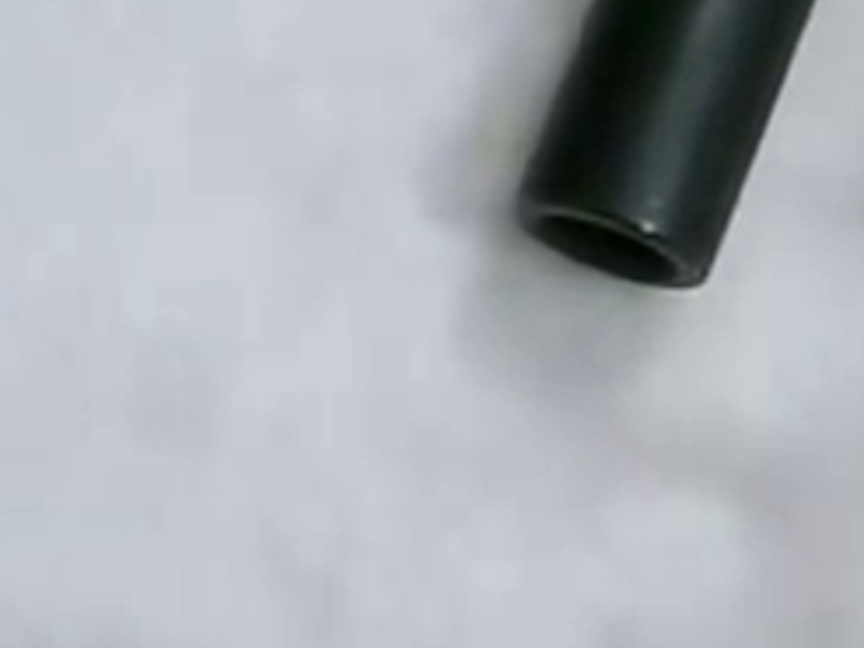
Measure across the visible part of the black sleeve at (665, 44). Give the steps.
Real size ≈ 1.7 cm
Edges: (589, 14), (778, 89)
Apparent size = sqrt((778 - 589)^2 + (89 - 14)^2) = 203 px
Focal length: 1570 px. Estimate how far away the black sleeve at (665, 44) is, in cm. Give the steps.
Depth = focal length * real size / apparent size = 1570 * 1.7 / 203 = 13.1 cm
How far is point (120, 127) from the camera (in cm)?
15.5
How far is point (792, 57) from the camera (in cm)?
13.3
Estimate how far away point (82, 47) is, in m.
0.157
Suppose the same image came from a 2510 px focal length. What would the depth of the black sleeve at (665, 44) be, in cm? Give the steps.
Depth = focal length * real size / apparent size = 2510 * 1.7 / 203 = 21.0 cm
